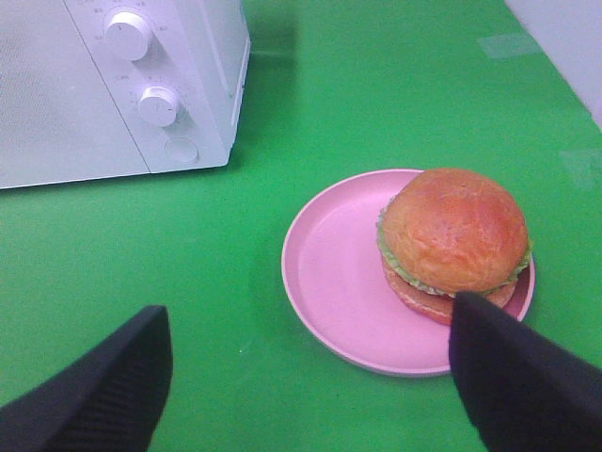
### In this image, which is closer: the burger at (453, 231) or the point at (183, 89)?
The burger at (453, 231)

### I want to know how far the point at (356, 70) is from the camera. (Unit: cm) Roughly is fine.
68 centimeters

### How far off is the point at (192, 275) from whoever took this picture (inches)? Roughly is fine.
18 inches

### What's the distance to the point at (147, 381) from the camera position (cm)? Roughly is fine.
11 centimeters

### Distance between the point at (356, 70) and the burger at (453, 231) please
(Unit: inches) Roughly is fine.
17 inches

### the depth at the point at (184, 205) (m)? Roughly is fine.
0.52 meters

